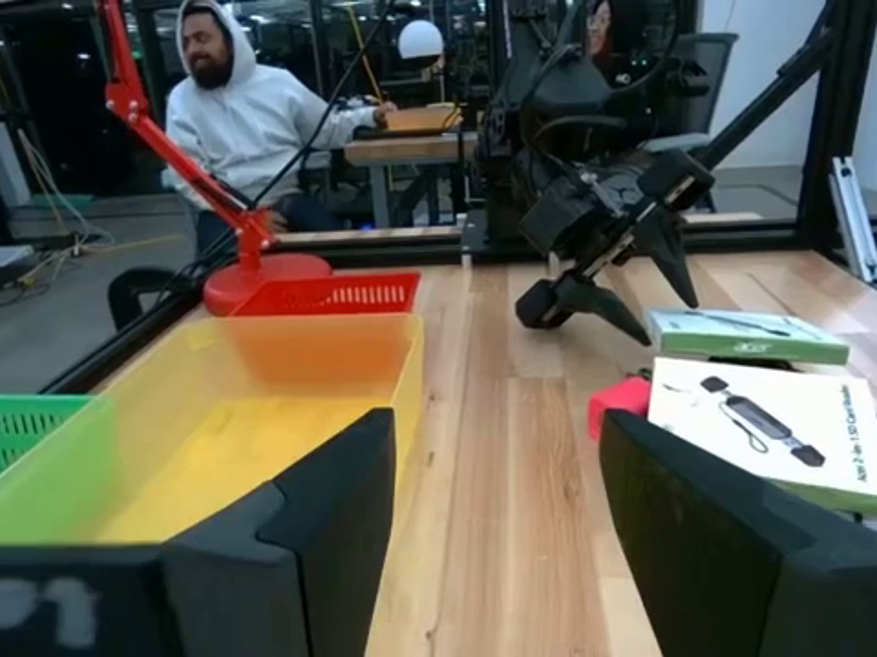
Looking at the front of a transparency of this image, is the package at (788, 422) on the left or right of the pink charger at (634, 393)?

Right.

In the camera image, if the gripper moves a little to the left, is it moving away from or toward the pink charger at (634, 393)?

Away from.

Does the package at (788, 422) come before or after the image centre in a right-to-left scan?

Before.

